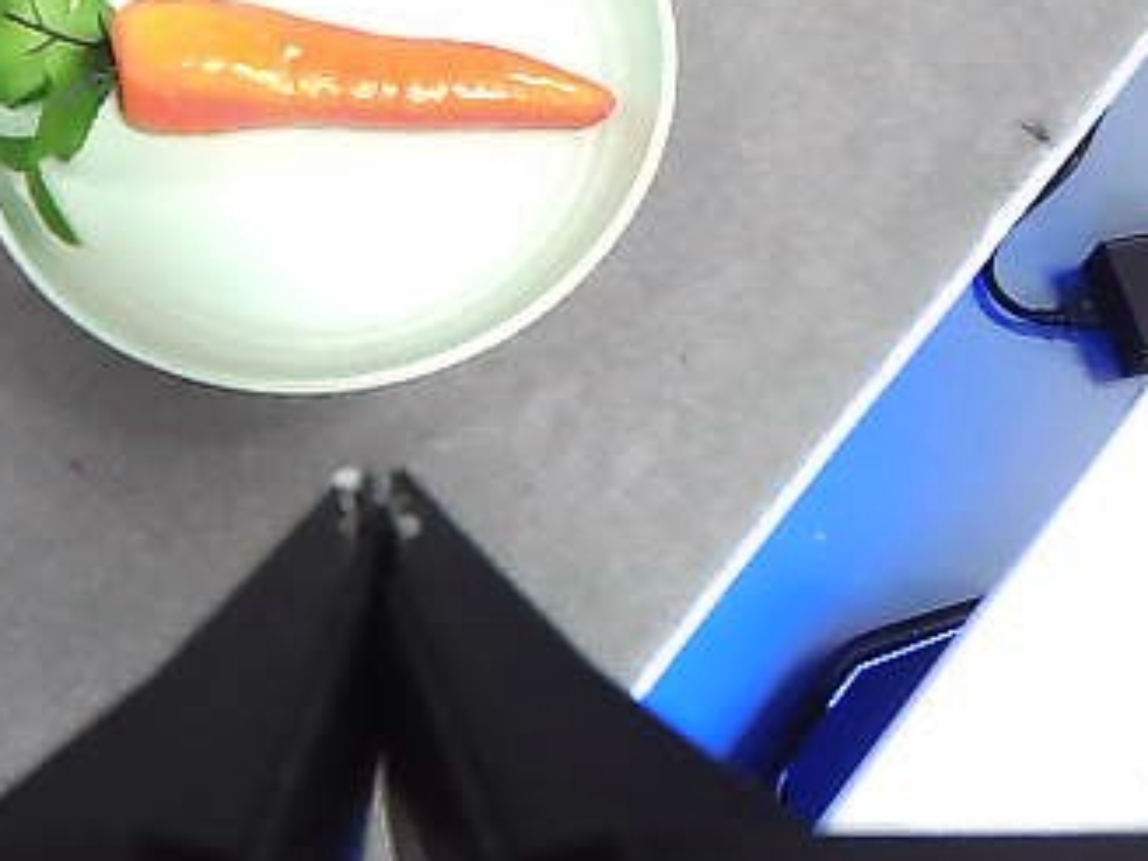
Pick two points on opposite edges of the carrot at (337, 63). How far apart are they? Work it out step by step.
True size ≈ 12.3 cm
Edge pixels: (117, 63), (551, 63)
Size in pixels = 551 - 117 = 434 px
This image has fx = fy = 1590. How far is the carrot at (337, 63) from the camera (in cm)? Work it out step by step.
Distance = focal length × true size / size in pixels = 1590 × 12.3 / 434 = 45.1 cm
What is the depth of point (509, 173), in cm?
45.1
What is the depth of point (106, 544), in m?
0.42
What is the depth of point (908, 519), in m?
1.27
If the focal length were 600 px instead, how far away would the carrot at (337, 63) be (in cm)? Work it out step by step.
Distance = focal length × true size / size in pixels = 600 × 12.3 / 434 = 17.0 cm
